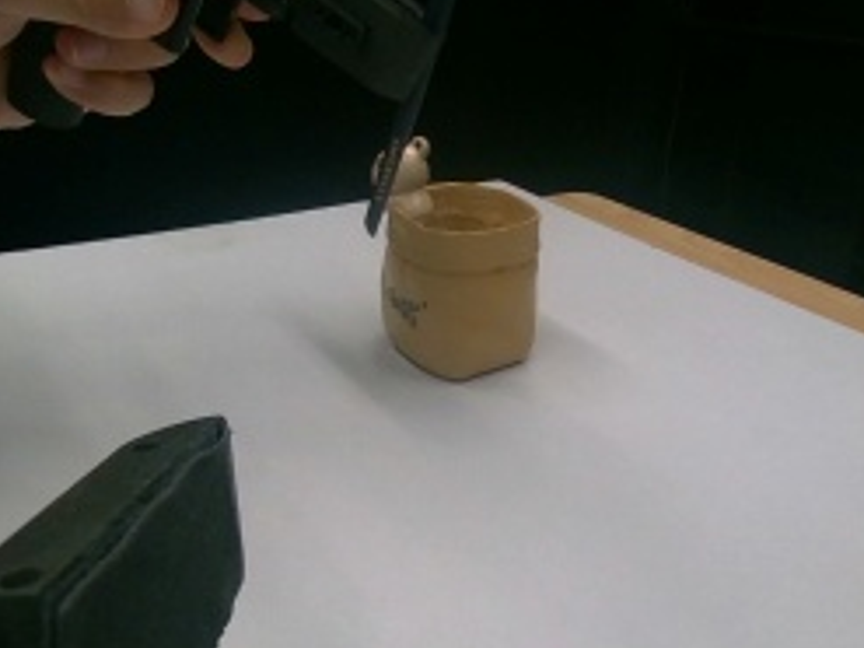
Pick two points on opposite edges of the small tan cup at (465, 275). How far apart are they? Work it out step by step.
Actual span ≈ 7.5 cm
Edges: (382, 268), (536, 282)
Apparent span = √((536 - 382)² + (282 - 268)²) = 155 px
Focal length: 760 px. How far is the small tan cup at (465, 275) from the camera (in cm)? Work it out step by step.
Depth = focal length × actual span / apparent span = 760 × 7.5 / 155 = 36.8 cm
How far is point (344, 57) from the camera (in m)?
0.232
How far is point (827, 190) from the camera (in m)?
1.538
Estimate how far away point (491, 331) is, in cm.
36.7
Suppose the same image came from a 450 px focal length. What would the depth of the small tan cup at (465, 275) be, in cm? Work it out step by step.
Depth = focal length × actual span / apparent span = 450 × 7.5 / 155 = 21.8 cm
